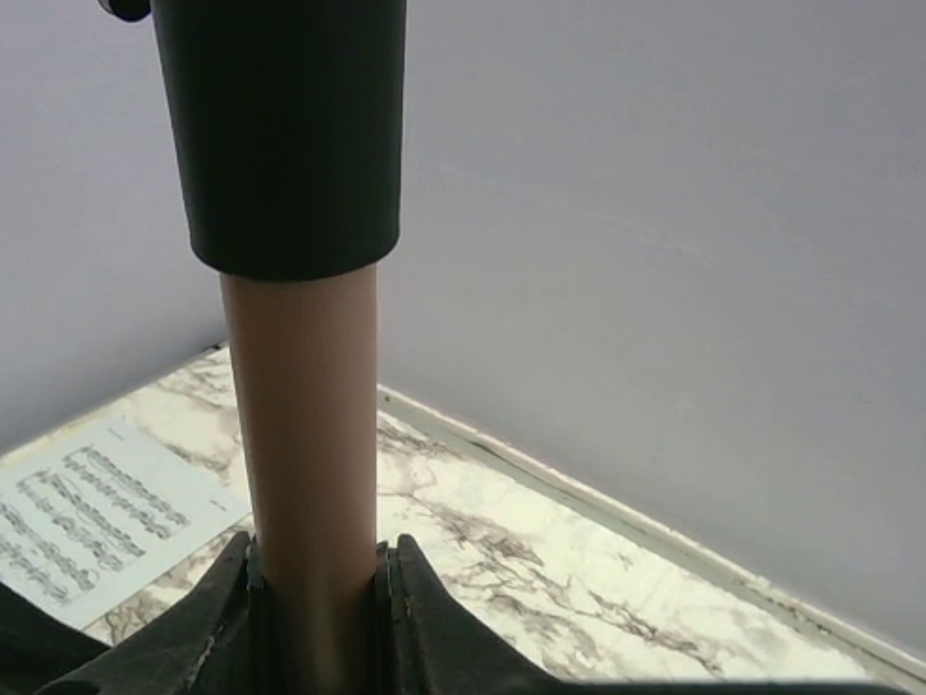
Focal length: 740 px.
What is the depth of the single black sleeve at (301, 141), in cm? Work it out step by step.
Actual size ≈ 2.4 cm
Edges: (175, 141), (401, 141)
Apparent size = 401 - 175 = 226 px
Distance from the camera = focal length * actual size / apparent size = 740 * 2.4 / 226 = 7.9 cm
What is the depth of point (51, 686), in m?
0.077
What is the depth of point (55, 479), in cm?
65.0
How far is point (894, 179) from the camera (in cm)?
40.0
